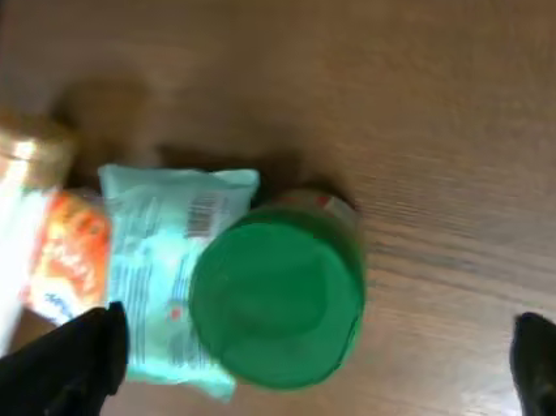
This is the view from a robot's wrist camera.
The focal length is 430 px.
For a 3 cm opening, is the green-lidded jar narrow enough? no
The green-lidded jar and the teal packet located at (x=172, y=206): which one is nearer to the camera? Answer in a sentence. Pretty sure it's the green-lidded jar.
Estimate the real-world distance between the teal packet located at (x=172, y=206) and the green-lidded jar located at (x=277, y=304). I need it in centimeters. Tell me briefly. About 8.6 cm.
